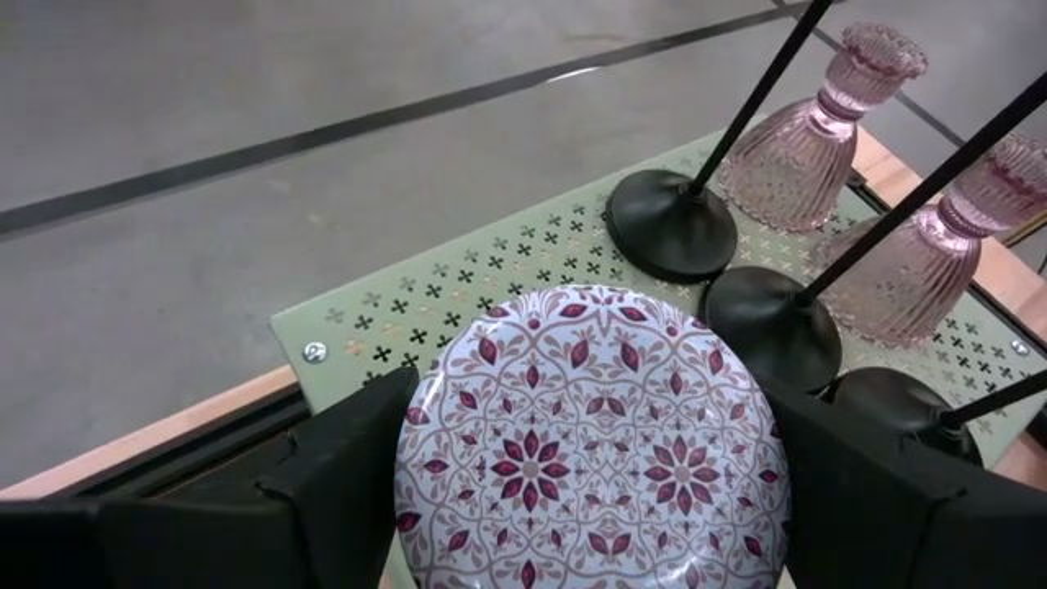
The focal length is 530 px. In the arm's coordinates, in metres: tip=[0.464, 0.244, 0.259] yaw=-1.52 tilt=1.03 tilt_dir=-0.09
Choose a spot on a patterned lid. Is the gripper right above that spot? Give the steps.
Patterned lid: pixel (593, 440)
Spot straight below the gripper: (577, 391)
Error right in the image ~ -0.005 m, ignoring height (the point only appears right of the landing spot because of the viewpoint)
Error up in the image ~ -0.021 m
Image right, in the arm's axes = (cos(yaw), sin(yaw)) = (cos(-1.52), sin(-1.52)) = (0.051, -0.999)
Image up, in the arm's axes = (-sin(yaw), cos(yaw)) = (0.999, 0.051)
Move = error right * image right + error up * image up = -0.005 * (0.051, -0.999) + (-0.021) * (0.999, 0.051) = (-0.021, 0.004) m
Target = tip + move = (0.464, 0.244) + (-0.021, 0.004) = (0.443, 0.248) m
Distance to move = sqrt((-0.021)**2 + 0.004**2) = 0.021 m
Lined up (within 0.02 m)? 0.021 >= 0.02, so no
